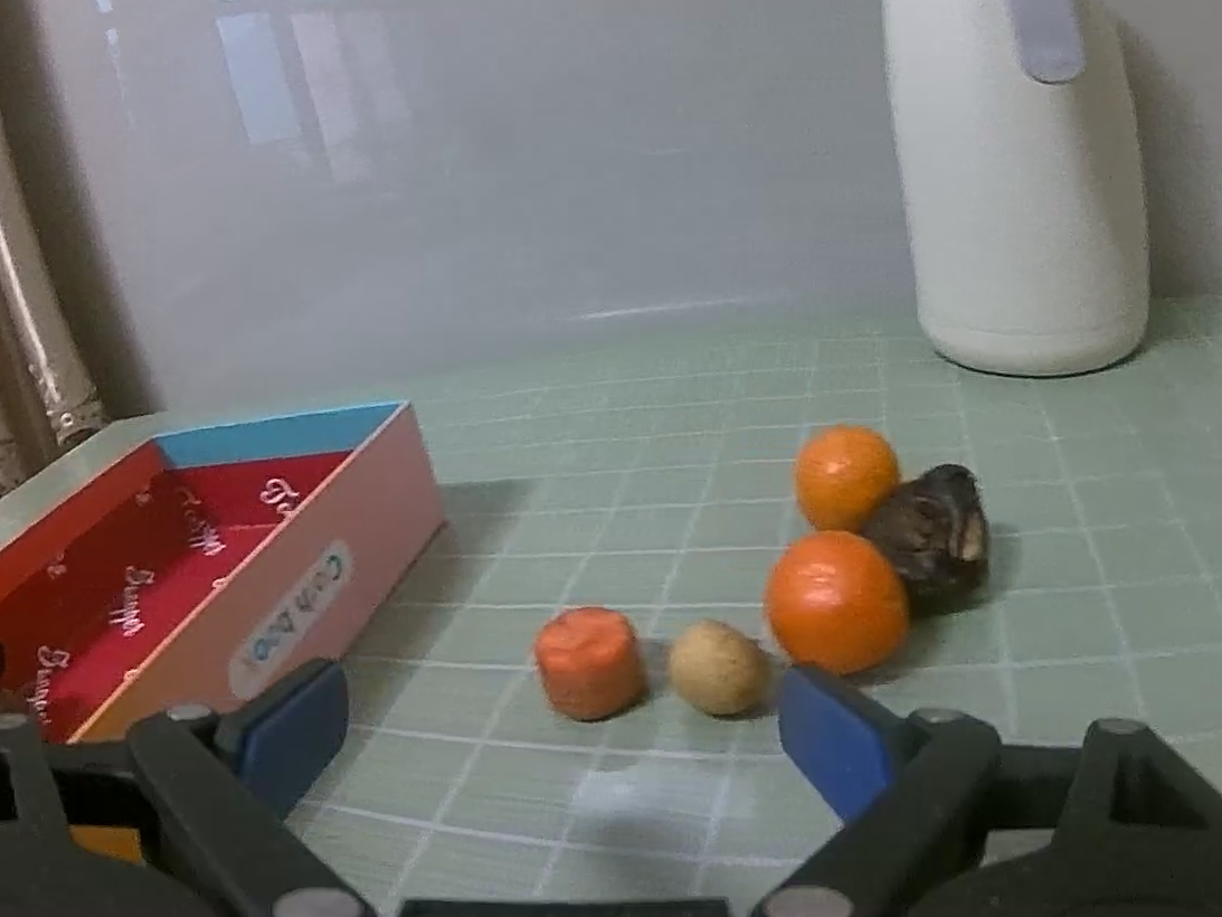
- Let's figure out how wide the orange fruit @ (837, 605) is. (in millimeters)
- ~36 millimeters
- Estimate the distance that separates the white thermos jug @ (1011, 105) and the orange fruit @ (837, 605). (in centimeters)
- ~24.7 centimeters
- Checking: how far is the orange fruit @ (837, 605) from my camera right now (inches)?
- ~8.0 inches
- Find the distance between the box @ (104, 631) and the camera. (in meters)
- ~0.342 meters
